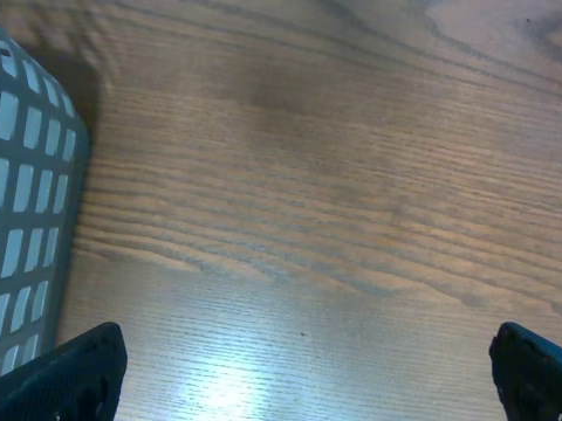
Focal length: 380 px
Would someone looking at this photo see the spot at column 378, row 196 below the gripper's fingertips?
no

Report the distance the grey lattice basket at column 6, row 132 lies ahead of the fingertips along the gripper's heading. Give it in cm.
11.5 cm

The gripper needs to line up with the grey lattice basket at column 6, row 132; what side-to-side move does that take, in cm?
left: 14.9 cm

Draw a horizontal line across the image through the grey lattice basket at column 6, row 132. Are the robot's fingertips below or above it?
below

